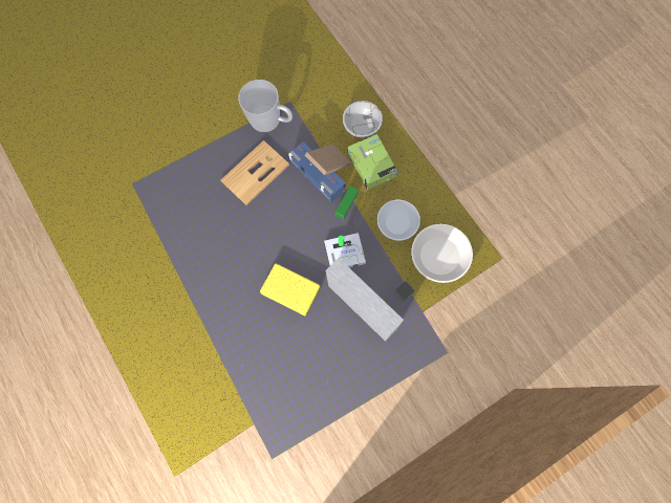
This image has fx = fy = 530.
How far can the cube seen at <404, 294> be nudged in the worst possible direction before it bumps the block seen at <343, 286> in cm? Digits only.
5
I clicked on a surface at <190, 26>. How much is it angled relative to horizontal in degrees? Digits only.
0
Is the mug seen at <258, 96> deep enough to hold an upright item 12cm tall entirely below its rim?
No
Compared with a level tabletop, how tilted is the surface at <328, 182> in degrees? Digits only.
1
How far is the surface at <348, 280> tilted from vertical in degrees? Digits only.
90
